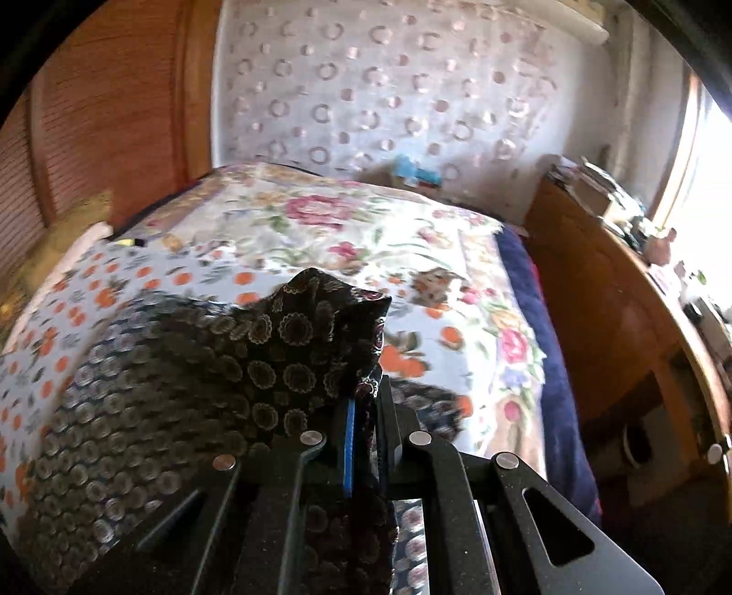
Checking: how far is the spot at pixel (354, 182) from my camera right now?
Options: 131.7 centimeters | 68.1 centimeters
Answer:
131.7 centimeters
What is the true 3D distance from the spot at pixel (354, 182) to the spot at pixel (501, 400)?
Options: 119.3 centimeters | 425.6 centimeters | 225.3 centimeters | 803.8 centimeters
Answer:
119.3 centimeters
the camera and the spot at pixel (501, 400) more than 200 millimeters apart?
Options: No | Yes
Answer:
Yes
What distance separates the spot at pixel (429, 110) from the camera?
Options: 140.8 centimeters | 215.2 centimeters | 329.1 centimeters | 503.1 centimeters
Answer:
140.8 centimeters
